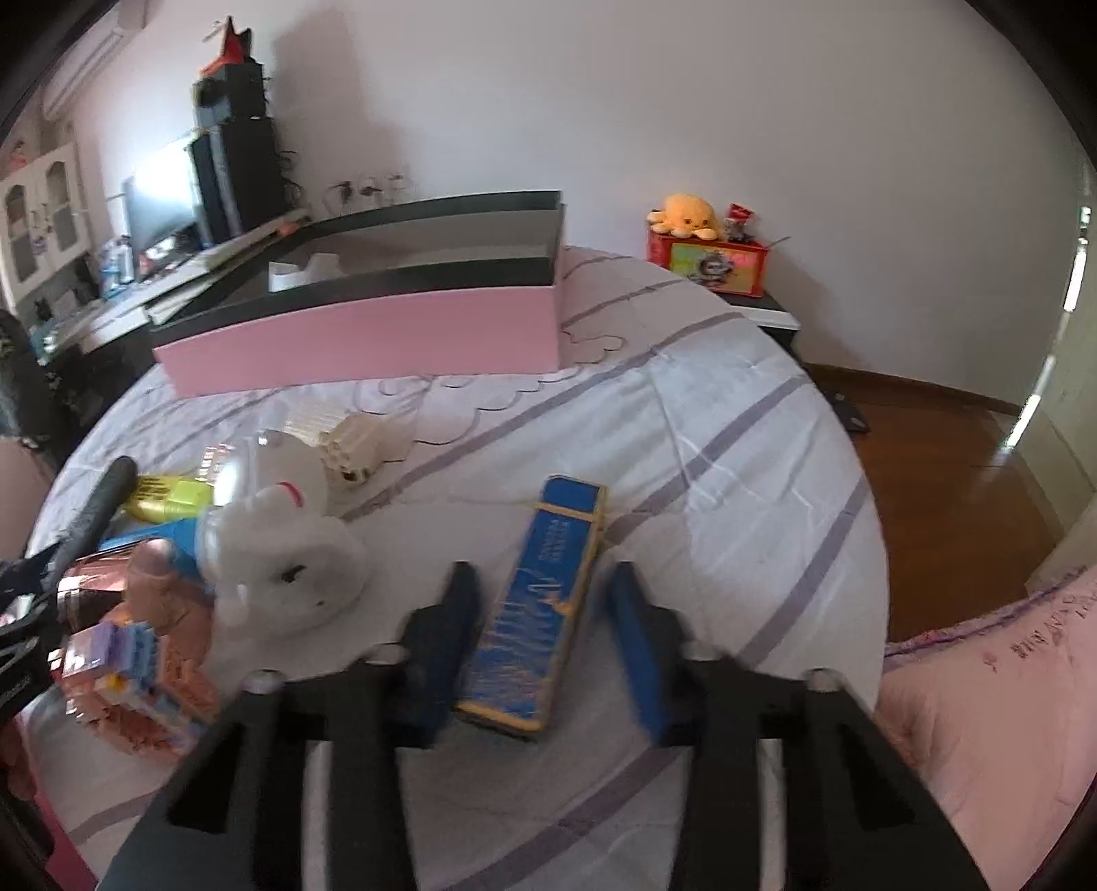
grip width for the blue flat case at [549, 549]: 1.9 centimeters.
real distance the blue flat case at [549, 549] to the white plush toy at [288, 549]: 7.0 centimeters.
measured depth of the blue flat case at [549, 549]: 11.1 centimeters.
